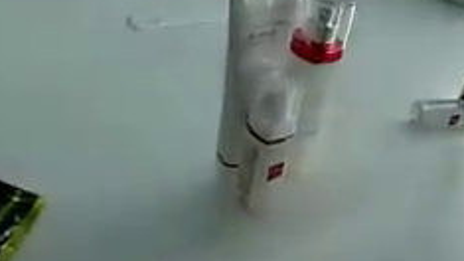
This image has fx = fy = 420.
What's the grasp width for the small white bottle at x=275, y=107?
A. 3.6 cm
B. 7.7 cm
A. 3.6 cm
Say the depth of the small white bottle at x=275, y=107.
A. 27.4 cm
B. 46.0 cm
A. 27.4 cm
